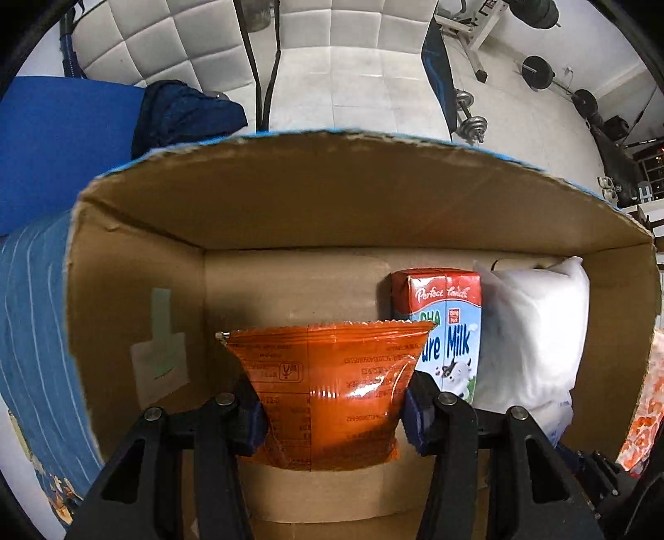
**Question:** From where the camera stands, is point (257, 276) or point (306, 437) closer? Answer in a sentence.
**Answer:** Point (306, 437) is the nearer one.

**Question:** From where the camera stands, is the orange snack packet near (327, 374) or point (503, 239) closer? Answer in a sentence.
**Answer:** The orange snack packet near (327, 374) is the nearer one.

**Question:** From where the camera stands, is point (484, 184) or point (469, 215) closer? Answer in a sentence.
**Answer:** Point (484, 184) is the nearer one.

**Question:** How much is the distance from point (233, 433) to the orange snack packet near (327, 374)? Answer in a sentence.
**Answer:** My estimate is 3.7 centimeters.

